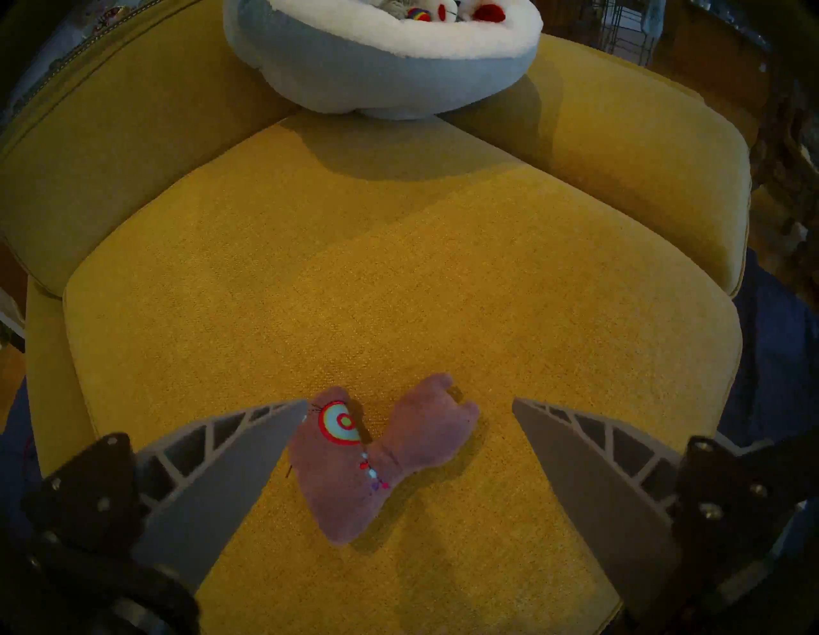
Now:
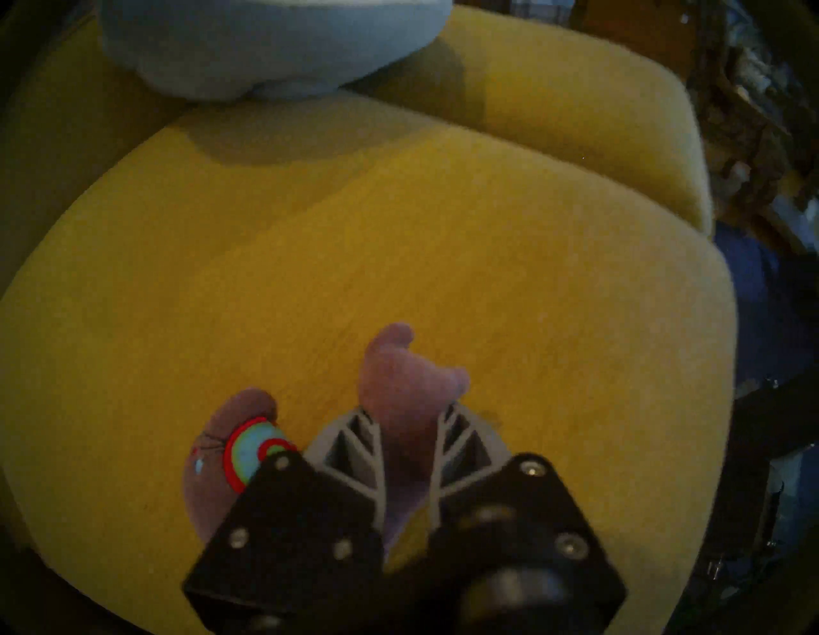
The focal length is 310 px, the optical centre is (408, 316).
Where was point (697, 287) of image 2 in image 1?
[696, 335]
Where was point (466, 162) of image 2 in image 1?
[526, 199]
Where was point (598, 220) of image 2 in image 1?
[624, 265]
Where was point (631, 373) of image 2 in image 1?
[618, 389]
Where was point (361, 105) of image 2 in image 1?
[446, 133]
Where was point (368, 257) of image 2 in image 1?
[437, 268]
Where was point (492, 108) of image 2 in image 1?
[559, 148]
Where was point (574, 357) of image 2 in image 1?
[576, 368]
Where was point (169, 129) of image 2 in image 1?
[281, 127]
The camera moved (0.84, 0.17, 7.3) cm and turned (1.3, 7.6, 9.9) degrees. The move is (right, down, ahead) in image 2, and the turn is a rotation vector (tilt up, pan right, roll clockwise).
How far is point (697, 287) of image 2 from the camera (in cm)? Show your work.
In image 1: (696, 335)
Lens distortion: too large to triangulate
Estimated depth ≈ 20.0 cm
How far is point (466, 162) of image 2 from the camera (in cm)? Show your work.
In image 1: (526, 199)
Lens distortion: small
With the camera's turn undone = (526, 199) rotated by (-1.3, -7.6, -9.9) degrees = (460, 197)
Disparity in y = 197 - 162 = 35 px
Pixels from centre = 197 - 316 = -119 px
Depth = (focal length · move down - pixels from centre · move ahead) / disparity = (310 · 0.17 - (-119) · 7.3) / 35 = (52.7 - (-868.7)) / 35 = 921.4 / 35 = 26.3 cm
